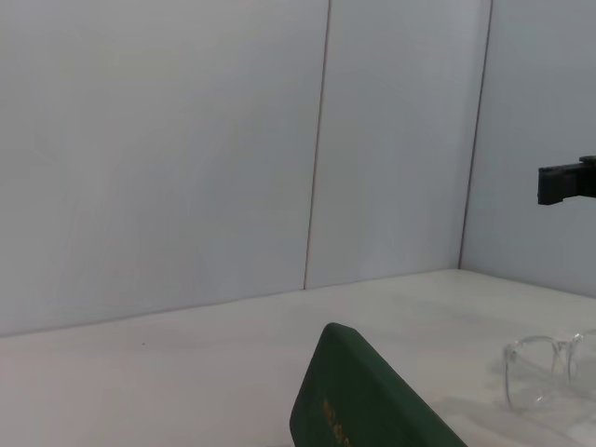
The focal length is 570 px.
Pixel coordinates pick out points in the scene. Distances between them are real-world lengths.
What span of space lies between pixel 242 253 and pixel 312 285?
13.4cm

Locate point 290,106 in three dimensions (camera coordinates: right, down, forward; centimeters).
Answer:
(-0.2, -13.8, 65.4)

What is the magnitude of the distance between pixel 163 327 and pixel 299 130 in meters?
0.281

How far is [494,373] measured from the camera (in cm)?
49.3

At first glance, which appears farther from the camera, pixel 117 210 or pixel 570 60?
pixel 570 60

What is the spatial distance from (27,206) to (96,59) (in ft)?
0.449

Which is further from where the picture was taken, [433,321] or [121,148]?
[433,321]

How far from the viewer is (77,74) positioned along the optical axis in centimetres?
47.8

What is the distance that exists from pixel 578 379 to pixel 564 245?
0.428 metres

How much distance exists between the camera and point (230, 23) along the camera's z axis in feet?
1.898

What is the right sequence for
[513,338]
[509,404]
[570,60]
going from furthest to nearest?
1. [570,60]
2. [513,338]
3. [509,404]

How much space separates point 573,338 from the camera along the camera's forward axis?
2.047ft

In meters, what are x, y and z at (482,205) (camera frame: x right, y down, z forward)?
(0.322, -0.035, 0.963)

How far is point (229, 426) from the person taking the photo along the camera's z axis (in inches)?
14.06

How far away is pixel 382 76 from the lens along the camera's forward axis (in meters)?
0.763

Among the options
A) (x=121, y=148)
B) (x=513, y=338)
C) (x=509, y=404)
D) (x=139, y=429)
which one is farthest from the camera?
(x=513, y=338)

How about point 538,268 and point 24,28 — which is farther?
point 538,268

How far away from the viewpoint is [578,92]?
2.809 ft

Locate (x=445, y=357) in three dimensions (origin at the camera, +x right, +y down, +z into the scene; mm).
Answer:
(141, 121, 524)

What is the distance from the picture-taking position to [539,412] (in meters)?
0.421

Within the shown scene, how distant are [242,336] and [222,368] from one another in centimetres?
7.9

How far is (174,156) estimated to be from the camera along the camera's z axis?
1.822ft

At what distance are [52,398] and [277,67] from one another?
410mm
